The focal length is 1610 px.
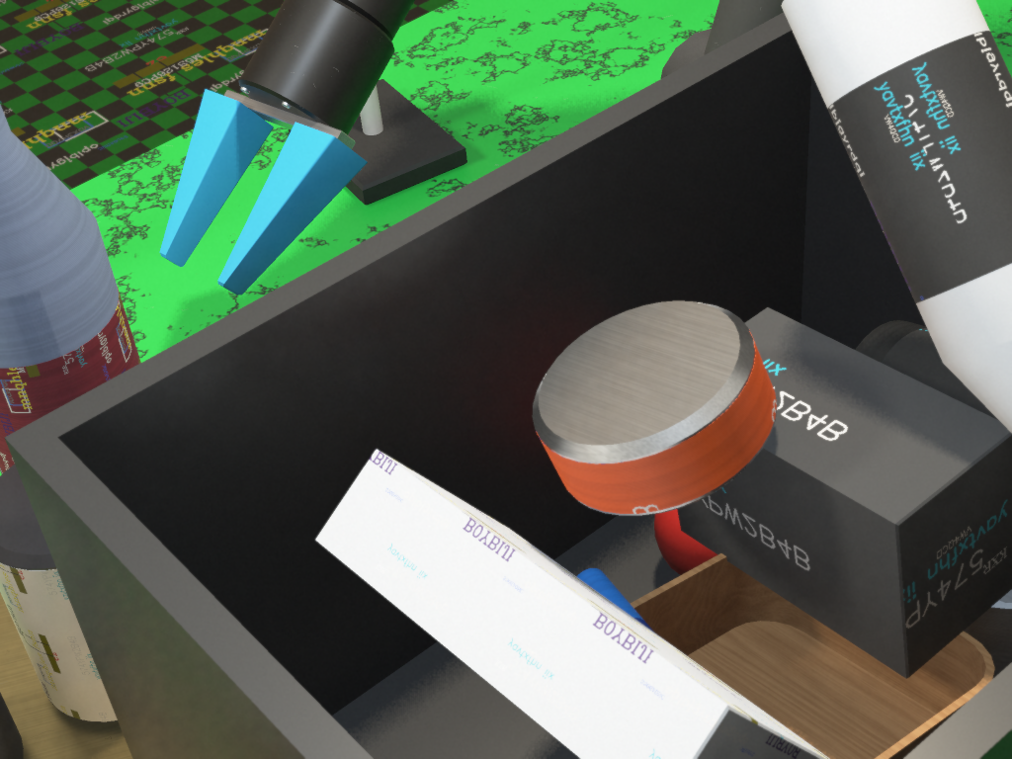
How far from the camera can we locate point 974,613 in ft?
1.977

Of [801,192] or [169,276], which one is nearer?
[801,192]

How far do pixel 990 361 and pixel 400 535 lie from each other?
0.206m

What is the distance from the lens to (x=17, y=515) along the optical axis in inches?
26.39

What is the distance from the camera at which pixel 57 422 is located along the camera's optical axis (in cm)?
54.4

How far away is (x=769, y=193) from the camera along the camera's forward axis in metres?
0.744

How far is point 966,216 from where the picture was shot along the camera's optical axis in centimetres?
53.2

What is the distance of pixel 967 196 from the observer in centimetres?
53.1

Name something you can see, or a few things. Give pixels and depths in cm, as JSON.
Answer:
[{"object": "can", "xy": [655, 408], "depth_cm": 55.8}]

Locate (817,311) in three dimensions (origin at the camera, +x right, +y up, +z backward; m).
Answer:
(0.155, 0.034, -0.801)

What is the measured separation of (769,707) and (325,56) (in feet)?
1.266

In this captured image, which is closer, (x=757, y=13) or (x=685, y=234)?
(x=685, y=234)

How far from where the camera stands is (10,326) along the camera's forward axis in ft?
2.186

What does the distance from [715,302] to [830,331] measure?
0.078 metres

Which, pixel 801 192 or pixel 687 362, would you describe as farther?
pixel 801 192

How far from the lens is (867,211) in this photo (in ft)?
2.420

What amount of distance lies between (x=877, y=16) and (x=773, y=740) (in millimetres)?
238

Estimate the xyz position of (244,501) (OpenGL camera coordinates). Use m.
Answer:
(-0.099, -0.046, -0.611)
